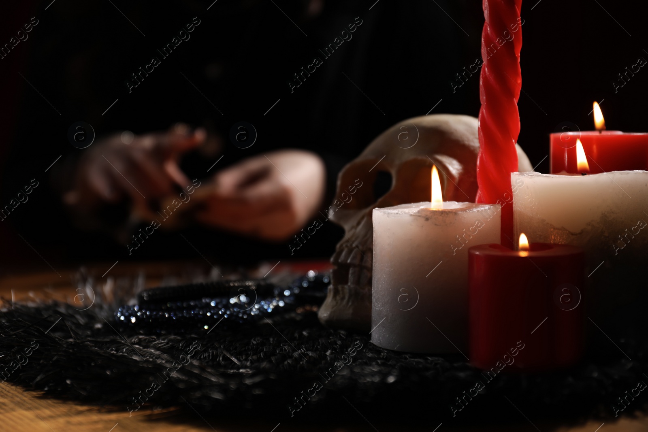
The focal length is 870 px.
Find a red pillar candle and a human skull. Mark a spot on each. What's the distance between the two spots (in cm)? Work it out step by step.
Red pillar candle: at (525, 305), depth ≈ 49.3 cm
Human skull: at (406, 188), depth ≈ 61.8 cm
Gap across the image ≈ 9.0 cm
Depth gap = 61.8 - 49.3 = 12.5 cm
Straight-line distance = sqrt(gap across the image^2 + depth gap^2) = sqrt(9.0^2 + 12.5^2) = 15.4 cm
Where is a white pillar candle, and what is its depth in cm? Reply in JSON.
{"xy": [426, 273], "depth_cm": 53.3}
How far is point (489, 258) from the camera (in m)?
0.498
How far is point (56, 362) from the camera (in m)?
0.534
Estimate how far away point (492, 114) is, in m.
0.538
